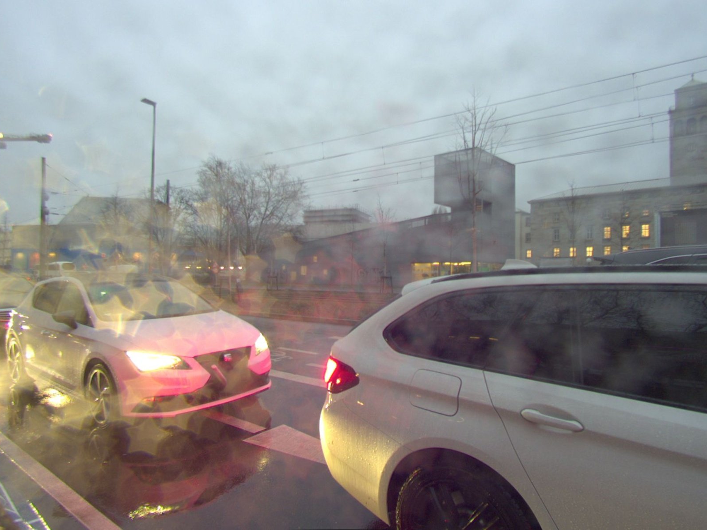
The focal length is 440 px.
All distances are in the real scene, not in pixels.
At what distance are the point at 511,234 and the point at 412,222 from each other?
36.3 ft

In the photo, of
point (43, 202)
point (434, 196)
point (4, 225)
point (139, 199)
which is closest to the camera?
point (43, 202)

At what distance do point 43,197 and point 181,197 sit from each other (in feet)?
135

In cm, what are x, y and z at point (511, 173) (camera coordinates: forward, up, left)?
(4860, 980, -1731)

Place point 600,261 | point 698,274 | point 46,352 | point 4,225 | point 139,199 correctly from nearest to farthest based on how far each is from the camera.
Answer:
point 698,274 → point 600,261 → point 46,352 → point 4,225 → point 139,199

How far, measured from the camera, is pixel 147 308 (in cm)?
593

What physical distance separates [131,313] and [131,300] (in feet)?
0.56

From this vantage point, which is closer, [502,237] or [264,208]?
[502,237]

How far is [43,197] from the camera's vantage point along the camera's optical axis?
3331 cm

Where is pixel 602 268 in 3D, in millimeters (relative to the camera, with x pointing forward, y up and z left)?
(1828, -14, -1025)

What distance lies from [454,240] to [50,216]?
111ft

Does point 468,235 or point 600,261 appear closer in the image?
point 600,261

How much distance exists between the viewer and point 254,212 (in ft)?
241

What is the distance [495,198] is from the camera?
45.6 m

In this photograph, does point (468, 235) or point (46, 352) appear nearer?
point (46, 352)

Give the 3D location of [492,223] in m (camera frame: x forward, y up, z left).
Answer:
(44.97, 4.11, -14.12)

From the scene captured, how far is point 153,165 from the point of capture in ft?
63.8

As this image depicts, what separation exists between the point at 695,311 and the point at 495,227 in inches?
1812

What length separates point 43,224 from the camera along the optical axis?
2941cm

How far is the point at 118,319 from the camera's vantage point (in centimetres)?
646

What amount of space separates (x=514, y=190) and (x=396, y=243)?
568 inches

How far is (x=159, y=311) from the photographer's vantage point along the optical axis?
20.0 feet

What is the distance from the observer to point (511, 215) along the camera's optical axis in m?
48.6
